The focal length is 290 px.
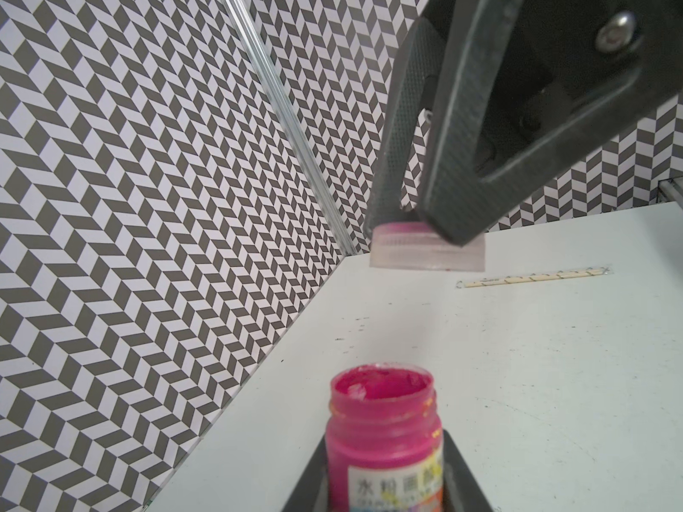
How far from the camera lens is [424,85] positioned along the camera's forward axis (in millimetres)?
111

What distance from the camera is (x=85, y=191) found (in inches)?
16.71

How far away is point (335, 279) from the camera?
2.323ft

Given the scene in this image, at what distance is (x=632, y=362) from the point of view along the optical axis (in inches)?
10.11

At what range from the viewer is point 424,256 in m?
0.07

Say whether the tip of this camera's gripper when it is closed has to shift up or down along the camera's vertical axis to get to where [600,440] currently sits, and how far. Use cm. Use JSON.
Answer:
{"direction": "down", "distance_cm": 9.7}

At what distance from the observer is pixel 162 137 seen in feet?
1.66

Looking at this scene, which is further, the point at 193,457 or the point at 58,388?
the point at 193,457

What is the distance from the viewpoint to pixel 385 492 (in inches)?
2.60

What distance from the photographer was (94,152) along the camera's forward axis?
43.8 centimetres

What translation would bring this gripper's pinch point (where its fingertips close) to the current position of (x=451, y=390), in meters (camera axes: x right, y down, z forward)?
(0.125, 0.098, 0.238)

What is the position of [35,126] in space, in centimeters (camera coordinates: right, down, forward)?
(-36.5, -14.3, 39.9)

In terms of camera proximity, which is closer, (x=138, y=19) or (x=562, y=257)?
(x=562, y=257)

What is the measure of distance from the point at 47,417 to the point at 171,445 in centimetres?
15.6

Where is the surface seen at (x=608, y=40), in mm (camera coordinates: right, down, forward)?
(68, -52, 69)

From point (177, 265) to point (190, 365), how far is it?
155mm

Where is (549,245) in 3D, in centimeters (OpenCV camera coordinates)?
(35.7, -1.7, 45.6)

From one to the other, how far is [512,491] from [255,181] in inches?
24.59

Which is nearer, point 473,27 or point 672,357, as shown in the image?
point 473,27

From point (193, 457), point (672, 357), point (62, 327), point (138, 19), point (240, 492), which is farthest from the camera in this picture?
point (138, 19)

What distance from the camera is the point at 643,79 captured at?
0.07 metres

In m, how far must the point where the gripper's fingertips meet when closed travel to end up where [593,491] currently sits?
0.25

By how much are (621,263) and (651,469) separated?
269 millimetres

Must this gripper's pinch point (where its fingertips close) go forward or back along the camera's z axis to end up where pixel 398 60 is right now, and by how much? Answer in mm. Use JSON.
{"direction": "forward", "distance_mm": 23}

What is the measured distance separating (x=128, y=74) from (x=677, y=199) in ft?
2.83

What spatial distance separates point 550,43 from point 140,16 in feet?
2.07

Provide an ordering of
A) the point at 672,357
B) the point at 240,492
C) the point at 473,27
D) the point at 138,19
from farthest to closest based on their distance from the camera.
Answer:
the point at 138,19, the point at 240,492, the point at 672,357, the point at 473,27
